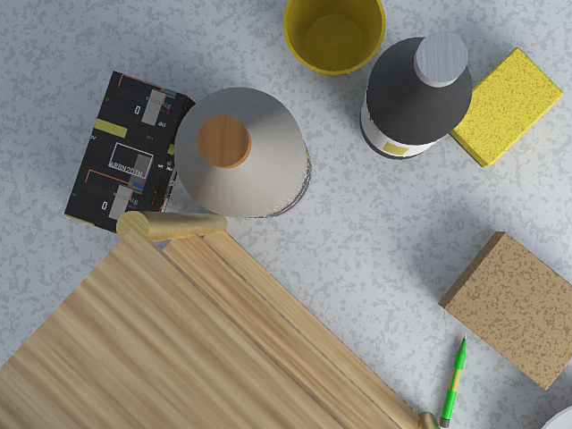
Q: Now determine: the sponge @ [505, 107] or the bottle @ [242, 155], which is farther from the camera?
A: sponge
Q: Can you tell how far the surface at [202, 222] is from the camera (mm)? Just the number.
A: 622
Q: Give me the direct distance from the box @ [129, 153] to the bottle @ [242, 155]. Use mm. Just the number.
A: 271
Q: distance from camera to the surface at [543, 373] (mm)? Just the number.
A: 712
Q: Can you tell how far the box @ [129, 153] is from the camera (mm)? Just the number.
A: 703
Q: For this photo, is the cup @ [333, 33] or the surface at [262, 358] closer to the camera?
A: surface at [262, 358]
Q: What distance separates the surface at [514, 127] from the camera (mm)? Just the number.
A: 718
